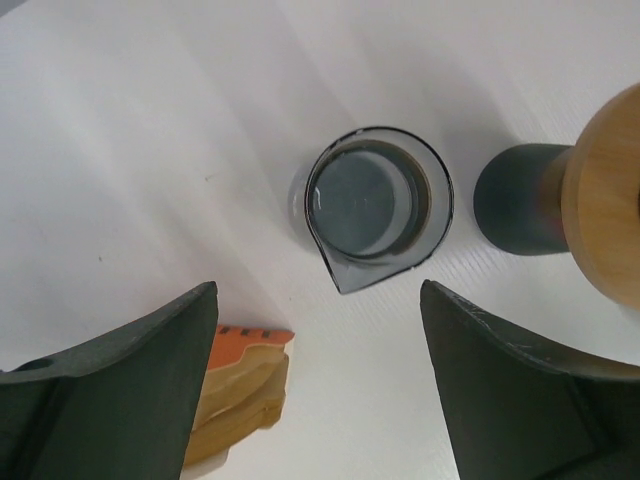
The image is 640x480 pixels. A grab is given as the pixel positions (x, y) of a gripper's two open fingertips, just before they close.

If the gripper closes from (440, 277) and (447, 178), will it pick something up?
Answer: No

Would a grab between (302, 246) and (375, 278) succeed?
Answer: No

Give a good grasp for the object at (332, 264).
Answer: [[313, 288], [457, 222]]

